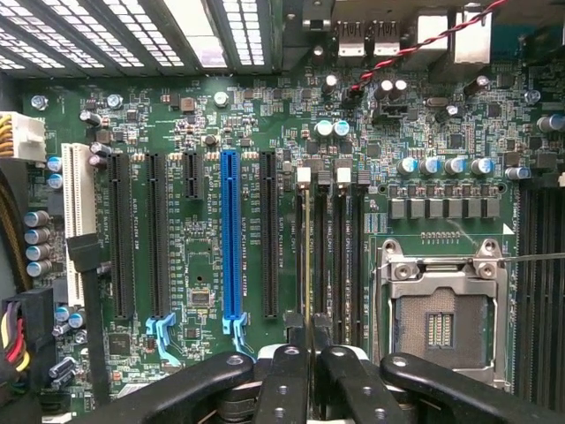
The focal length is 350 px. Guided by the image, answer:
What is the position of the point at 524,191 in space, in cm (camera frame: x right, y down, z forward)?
(13.3, -1.4, 18.9)

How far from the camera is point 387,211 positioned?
19.3 cm

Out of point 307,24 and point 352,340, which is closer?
point 307,24

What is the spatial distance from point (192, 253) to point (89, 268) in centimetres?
5.2

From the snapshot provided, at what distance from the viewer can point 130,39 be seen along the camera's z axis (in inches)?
5.79

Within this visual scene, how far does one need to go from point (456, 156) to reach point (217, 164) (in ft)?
0.435

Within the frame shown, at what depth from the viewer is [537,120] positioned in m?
0.191

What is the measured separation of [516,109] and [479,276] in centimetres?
9.5

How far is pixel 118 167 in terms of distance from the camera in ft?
0.604

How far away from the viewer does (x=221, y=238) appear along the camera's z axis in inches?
7.66

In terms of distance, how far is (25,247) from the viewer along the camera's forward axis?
189mm

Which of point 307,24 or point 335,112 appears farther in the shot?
point 335,112

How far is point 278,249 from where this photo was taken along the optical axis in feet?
0.638

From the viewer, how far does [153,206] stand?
0.613 ft

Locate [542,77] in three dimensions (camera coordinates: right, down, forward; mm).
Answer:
(144, -77, 190)

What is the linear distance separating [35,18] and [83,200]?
0.085m

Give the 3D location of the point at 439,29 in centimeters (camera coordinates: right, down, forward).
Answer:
(7.4, -8.8, 16.1)

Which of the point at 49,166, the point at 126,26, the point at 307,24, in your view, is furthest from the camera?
the point at 49,166

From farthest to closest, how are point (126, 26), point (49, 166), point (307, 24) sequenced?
point (49, 166), point (307, 24), point (126, 26)

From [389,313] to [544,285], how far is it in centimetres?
8.8

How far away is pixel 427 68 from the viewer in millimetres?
185

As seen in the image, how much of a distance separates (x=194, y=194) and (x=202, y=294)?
0.057m

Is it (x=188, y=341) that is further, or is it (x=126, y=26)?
(x=188, y=341)
